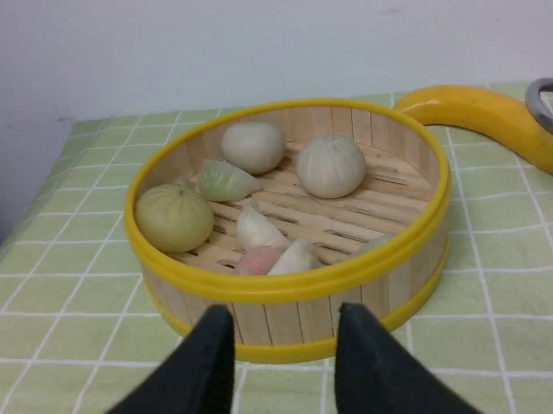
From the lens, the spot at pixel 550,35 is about 52.5 cm away.
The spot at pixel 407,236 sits 29.2 cm from the camera.
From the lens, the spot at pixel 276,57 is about 54.9 cm away.
